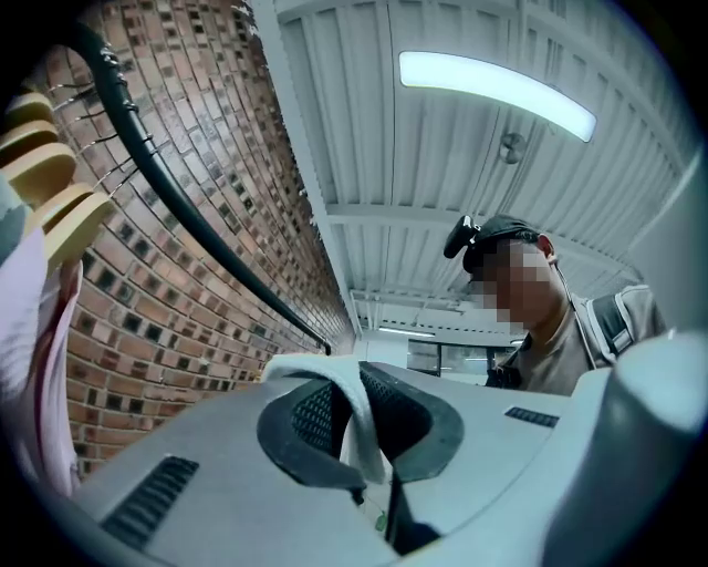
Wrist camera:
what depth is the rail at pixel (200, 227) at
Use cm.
Approximately 15 centimetres.
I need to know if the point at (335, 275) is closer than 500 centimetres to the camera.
Yes.
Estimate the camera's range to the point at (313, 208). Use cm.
Approximately 123 centimetres.
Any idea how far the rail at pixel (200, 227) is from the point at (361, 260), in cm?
Approximately 228 centimetres.
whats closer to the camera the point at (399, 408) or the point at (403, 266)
The point at (399, 408).
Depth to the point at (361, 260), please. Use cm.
Approximately 240 centimetres.
